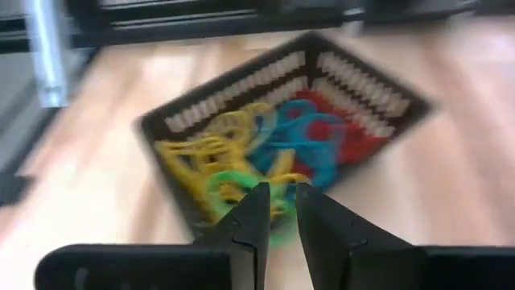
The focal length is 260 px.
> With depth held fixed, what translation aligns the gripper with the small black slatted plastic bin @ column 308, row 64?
3.0 centimeters to the right / 4.4 centimeters up.
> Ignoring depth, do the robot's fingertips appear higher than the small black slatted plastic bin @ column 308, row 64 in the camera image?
No.
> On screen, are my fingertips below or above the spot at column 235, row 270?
Above.
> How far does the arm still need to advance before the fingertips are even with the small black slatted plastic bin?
13.0 centimeters.
